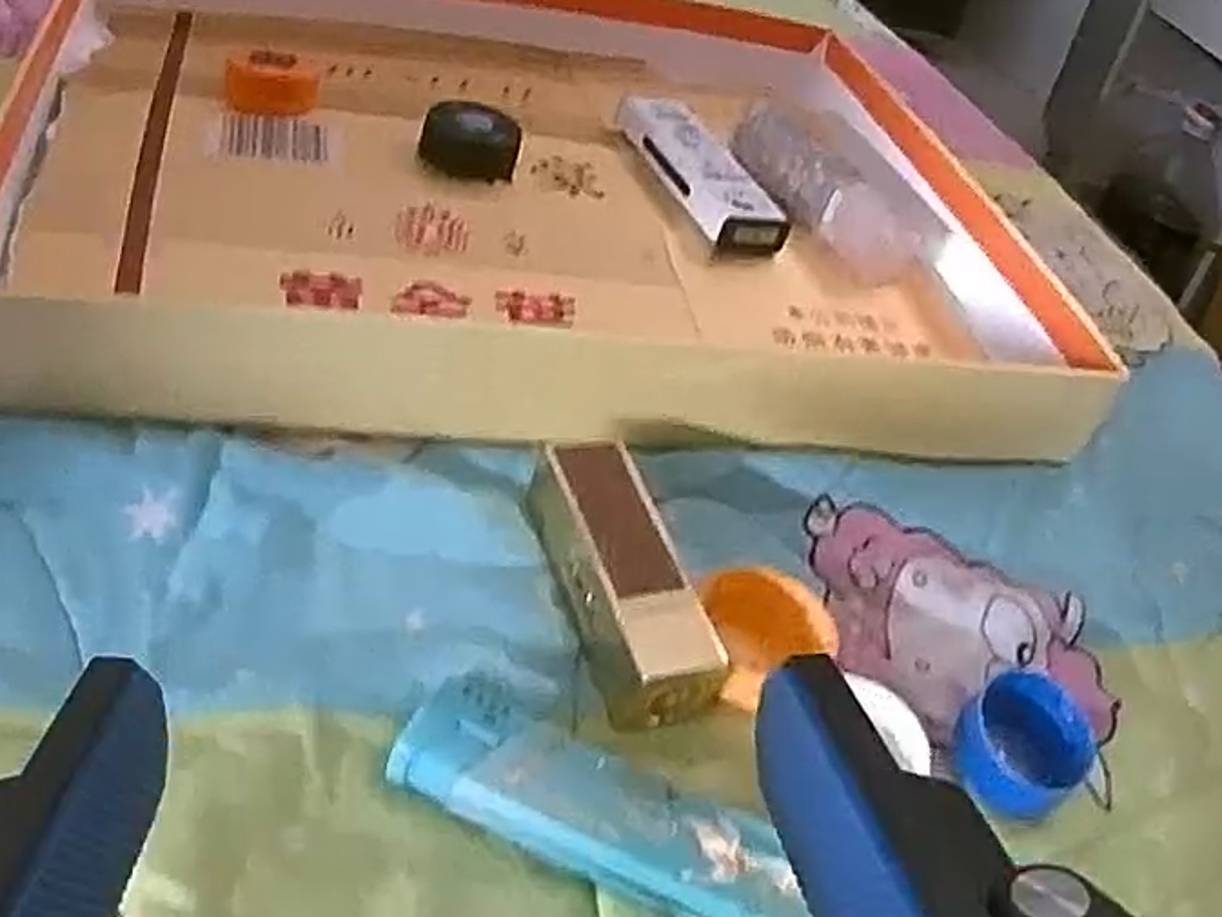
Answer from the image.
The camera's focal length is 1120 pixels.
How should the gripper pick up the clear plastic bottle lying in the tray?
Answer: It should grasp the bottle gently across its narrow width, using light force so that the thin plastic is not crushed.
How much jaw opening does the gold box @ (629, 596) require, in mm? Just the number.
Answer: 24
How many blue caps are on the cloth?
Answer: There is one blue cap on the cloth.
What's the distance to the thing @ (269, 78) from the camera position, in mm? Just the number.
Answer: 322
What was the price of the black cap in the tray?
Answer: The price of the black cap cannot be determined from the photo.
